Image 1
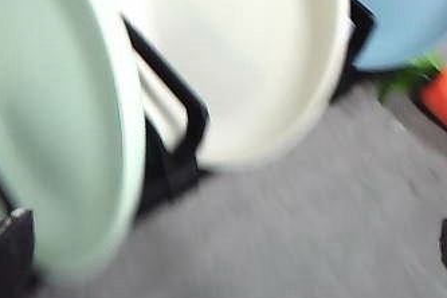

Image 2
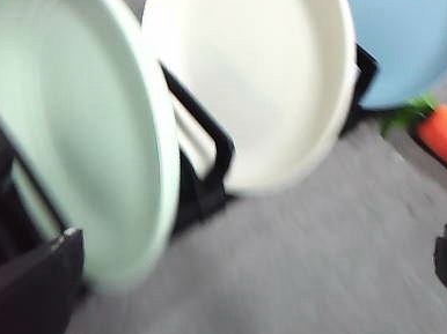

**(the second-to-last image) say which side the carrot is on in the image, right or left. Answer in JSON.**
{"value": "right"}

